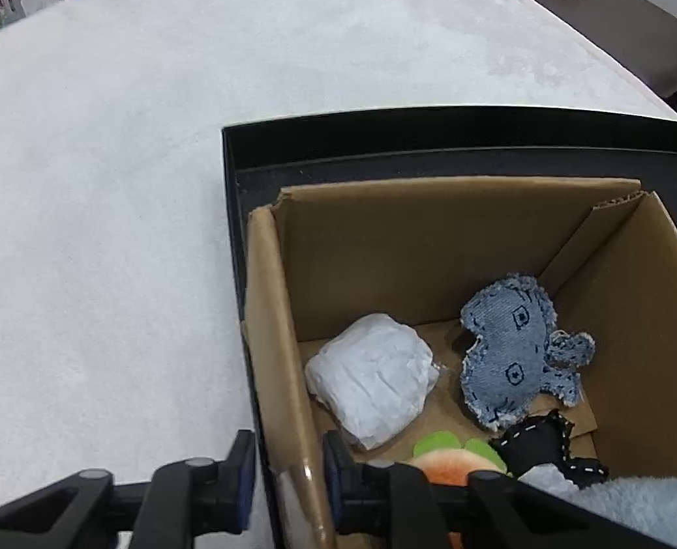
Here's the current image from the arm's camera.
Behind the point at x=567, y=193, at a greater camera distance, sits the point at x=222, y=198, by 11 cm.
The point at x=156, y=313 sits 23 cm from the camera.
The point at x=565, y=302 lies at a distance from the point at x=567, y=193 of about 8 cm.
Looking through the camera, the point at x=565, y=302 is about 22 cm away.
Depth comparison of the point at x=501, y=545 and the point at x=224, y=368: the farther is the point at x=224, y=368.
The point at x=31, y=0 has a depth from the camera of 101 cm.
